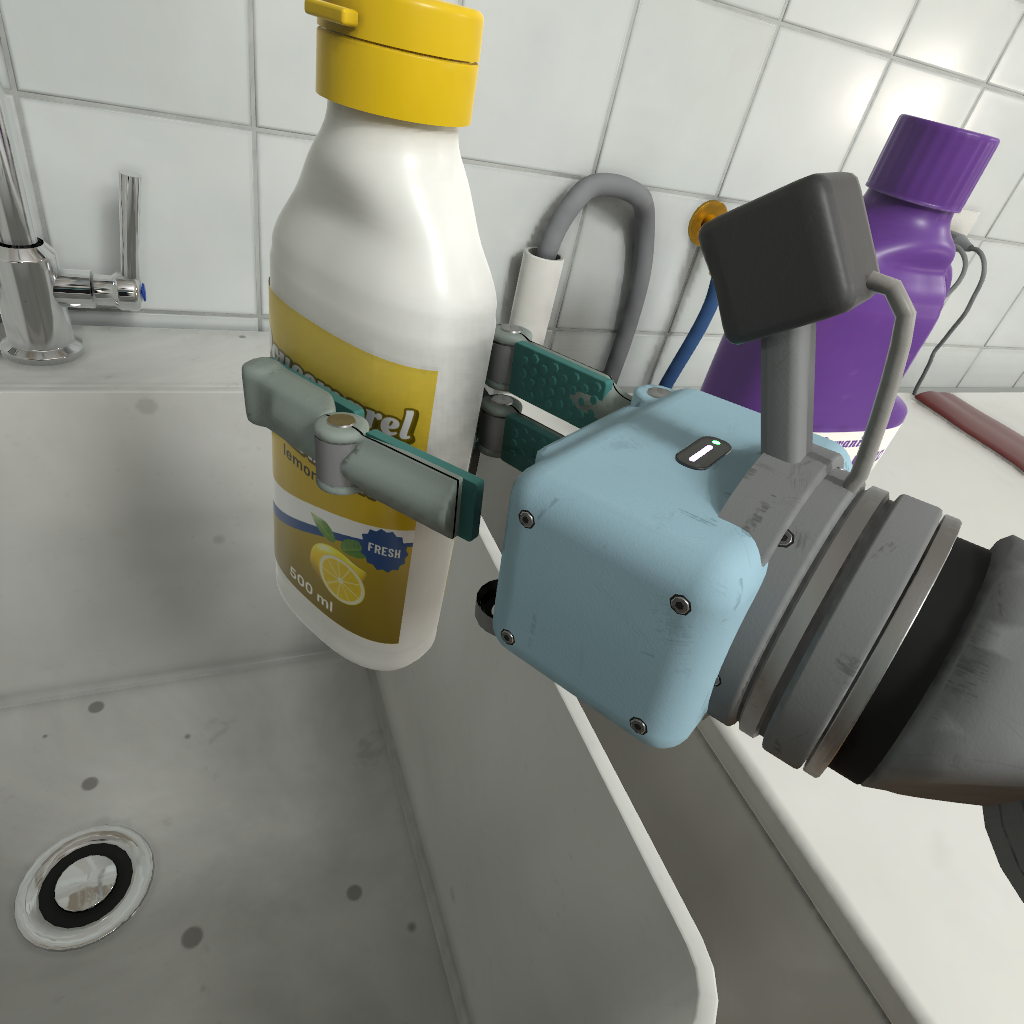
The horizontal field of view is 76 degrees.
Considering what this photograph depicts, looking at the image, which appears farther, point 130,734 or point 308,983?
point 130,734

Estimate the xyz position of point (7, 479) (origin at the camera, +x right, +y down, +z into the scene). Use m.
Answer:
(-0.378, -0.024, 0.492)

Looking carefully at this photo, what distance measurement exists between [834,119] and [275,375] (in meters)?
0.74

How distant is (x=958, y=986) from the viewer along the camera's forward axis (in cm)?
28.2

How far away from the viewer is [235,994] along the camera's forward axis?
47.0 cm

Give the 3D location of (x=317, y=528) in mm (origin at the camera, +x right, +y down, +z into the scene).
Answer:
(-69, 6, 232)

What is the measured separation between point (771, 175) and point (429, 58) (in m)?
0.68

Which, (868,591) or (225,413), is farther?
(225,413)

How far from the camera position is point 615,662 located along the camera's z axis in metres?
0.14

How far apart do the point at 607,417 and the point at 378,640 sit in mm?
128

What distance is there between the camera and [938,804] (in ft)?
1.16

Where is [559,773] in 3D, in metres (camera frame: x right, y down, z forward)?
(0.026, 0.141, 0.353)

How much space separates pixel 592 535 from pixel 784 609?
1.53 inches

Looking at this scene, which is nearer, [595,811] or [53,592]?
[595,811]

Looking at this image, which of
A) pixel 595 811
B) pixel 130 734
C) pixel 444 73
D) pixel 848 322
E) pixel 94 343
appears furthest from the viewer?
pixel 130 734

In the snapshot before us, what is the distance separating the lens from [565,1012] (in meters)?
0.35

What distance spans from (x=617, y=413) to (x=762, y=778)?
0.26 metres

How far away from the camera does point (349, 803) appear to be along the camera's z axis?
23.38 inches

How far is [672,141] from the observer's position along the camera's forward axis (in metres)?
0.64

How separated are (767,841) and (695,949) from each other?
0.10m

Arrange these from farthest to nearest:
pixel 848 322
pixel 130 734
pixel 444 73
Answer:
pixel 130 734
pixel 848 322
pixel 444 73

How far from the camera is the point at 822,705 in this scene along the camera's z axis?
0.396ft

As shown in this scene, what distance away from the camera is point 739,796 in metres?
0.36
